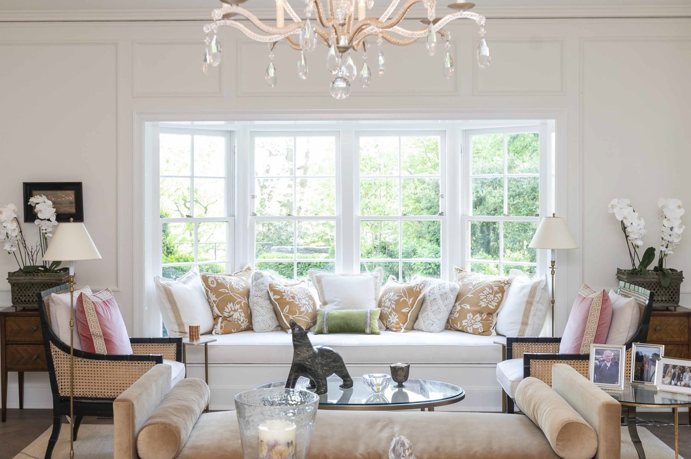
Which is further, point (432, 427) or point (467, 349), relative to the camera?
point (467, 349)

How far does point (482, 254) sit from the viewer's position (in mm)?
5986

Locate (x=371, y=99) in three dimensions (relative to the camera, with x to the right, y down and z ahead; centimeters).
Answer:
(18, -90, 517)

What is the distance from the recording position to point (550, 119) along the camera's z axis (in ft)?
17.3

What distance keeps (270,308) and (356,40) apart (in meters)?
3.21

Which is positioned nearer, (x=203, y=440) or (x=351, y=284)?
(x=203, y=440)

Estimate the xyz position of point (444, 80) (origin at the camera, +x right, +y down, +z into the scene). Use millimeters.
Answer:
(679, -1029, 5178)

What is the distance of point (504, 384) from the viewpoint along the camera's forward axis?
4380 mm

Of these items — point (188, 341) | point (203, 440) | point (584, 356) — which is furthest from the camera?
point (188, 341)

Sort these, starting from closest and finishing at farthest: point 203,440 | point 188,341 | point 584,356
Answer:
1. point 203,440
2. point 584,356
3. point 188,341

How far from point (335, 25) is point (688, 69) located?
3636 millimetres

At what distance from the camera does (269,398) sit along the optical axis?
2365mm

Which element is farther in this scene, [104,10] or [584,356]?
[104,10]

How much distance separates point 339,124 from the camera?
605cm

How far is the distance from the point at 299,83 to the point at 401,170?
4.54 ft

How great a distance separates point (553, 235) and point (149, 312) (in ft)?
9.47

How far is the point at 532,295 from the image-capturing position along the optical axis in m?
5.26

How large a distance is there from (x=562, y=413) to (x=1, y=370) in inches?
143

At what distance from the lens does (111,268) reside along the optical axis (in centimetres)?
513

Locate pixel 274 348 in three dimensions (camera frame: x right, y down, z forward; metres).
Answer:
(-0.49, 0.81, 5.05)

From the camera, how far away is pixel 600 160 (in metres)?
5.22

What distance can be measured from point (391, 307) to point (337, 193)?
43.9 inches

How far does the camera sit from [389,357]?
505 centimetres
